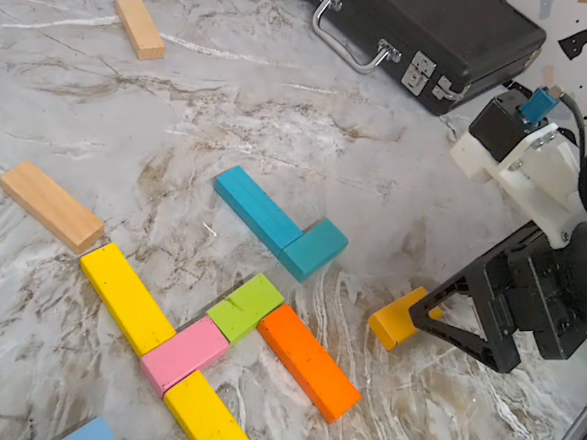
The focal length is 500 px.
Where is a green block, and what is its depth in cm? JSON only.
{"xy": [239, 311], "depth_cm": 38.5}
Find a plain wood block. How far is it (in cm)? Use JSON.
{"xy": [29, 185], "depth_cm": 40.3}
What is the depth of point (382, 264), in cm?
46.1
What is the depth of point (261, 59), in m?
0.58
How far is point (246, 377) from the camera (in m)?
0.37
